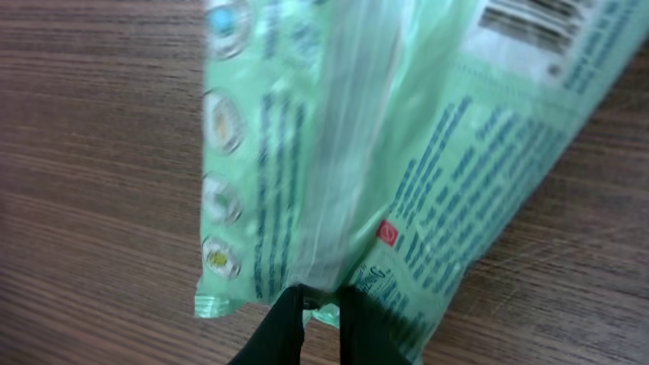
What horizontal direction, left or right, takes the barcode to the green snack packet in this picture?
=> Left.
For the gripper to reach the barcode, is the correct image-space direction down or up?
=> Up.
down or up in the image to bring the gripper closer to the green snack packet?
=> Up.
